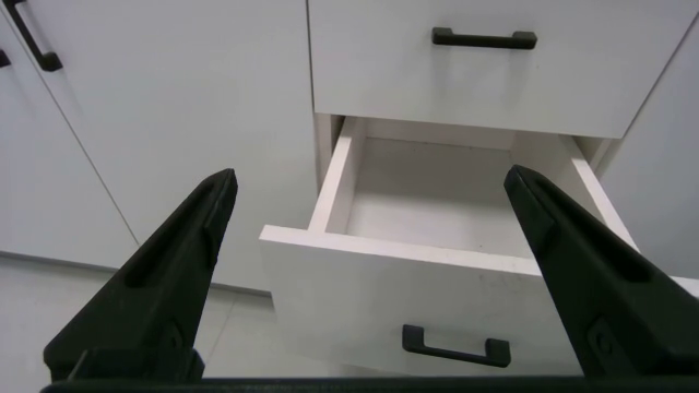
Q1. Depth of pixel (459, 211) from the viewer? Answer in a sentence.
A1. In camera coordinates, pixel (459, 211) has a depth of 22.5 in.

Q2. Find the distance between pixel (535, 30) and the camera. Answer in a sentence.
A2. In camera coordinates, pixel (535, 30) has a depth of 14.2 in.

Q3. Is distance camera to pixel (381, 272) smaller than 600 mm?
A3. yep

